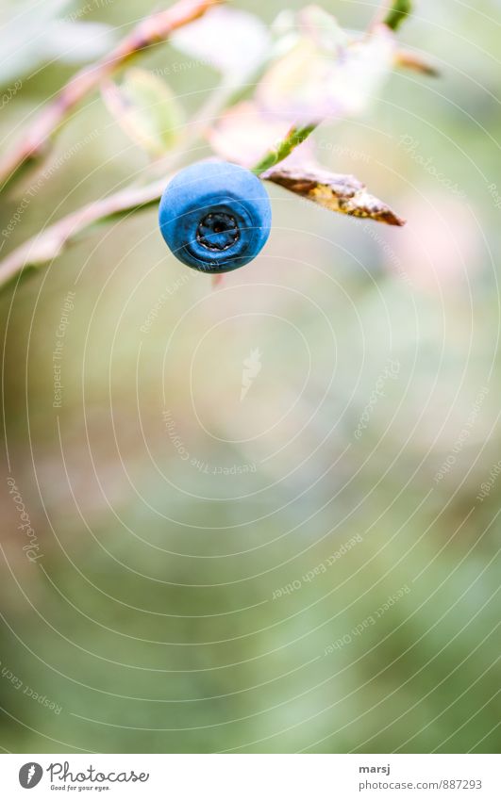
What is the distance between the camera and the blueberry? ~7.9 centimetres
Measure longest side of the dried brown leaf seen at (334, 192). ~1.0 centimetres
distance from the blueberry seen at (215, 216) to the green leaf seen at (145, 110)? ~2.6 centimetres
Which is the closer of the two, the green leaf seen at (145, 110) or the green stem seen at (284, 147)? the green stem
